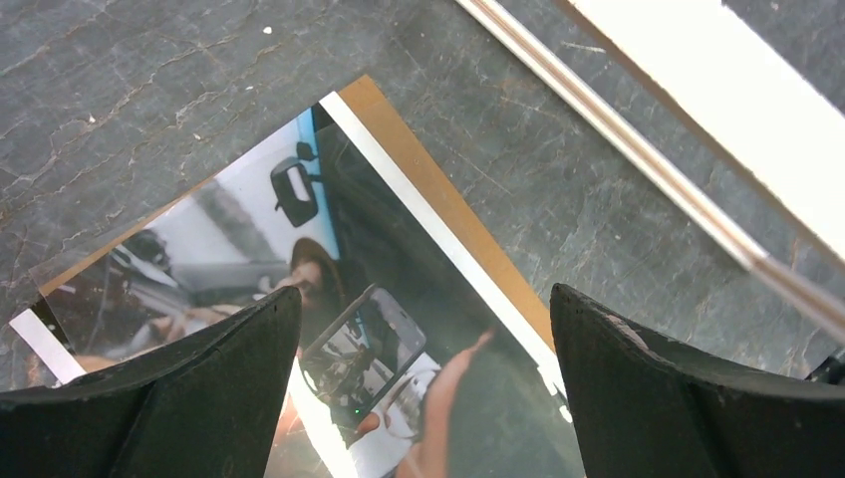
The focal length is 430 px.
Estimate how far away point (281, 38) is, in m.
0.372
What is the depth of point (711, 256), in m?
0.421
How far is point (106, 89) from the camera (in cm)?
34.3
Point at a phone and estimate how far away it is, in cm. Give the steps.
Location: (359, 358)
Edges: (320, 399), (406, 313)
Span in the image = √((406 − 320)² + (399 − 313)²) = 122 px
Real span ≈ 9.6 cm
Distance from the camera = focal length × real span ÷ span in the image = 430 × 9.6 ÷ 122 = 33.8 cm
